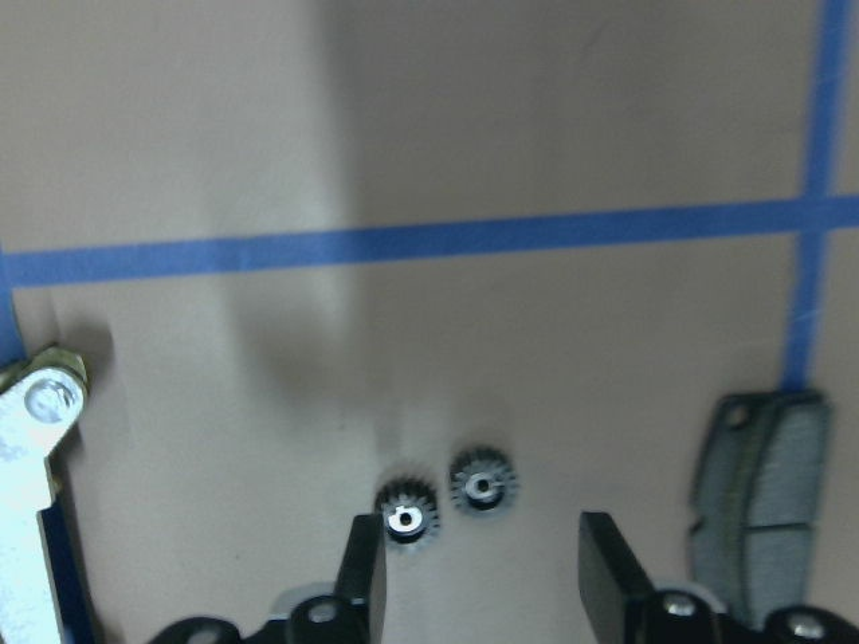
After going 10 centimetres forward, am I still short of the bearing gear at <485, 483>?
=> No
